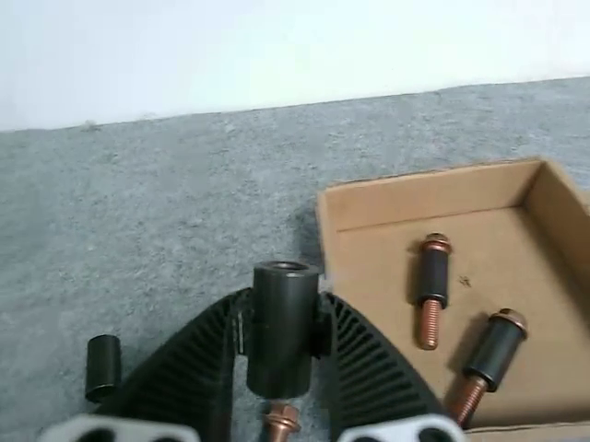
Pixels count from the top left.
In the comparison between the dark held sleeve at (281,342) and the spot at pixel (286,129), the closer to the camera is the dark held sleeve at (281,342).
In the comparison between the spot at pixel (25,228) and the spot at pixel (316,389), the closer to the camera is the spot at pixel (316,389).
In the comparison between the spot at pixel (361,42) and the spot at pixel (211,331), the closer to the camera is the spot at pixel (211,331).
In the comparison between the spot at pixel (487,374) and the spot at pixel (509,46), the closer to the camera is the spot at pixel (487,374).
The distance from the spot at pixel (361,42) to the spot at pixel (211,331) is 356 millimeters.
